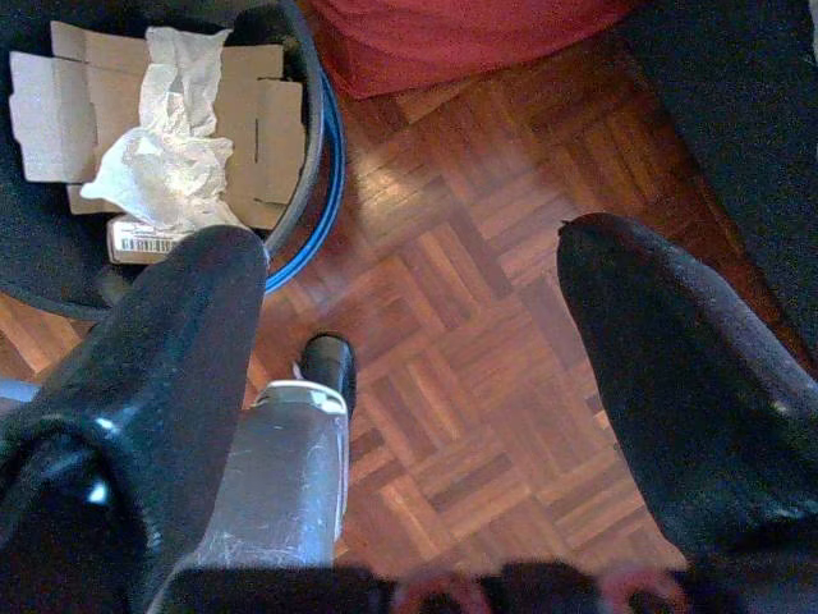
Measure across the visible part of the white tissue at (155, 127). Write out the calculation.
True span ≈ 17.7 cm
Opposite edges: (150, 28), (162, 229)
Apparent span = sqrt((162 - 150)^2 + (229 - 28)^2) = 201 px
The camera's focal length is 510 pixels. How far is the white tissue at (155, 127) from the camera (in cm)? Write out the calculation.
Distance = focal length * true span / apparent span = 510 * 17.7 / 201 = 44.9 cm
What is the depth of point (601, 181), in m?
0.605
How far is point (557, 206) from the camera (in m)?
0.606
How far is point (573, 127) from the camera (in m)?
0.596
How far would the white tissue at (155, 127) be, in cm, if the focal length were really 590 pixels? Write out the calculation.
Distance = focal length * true span / apparent span = 590 * 17.7 / 201 = 52.0 cm
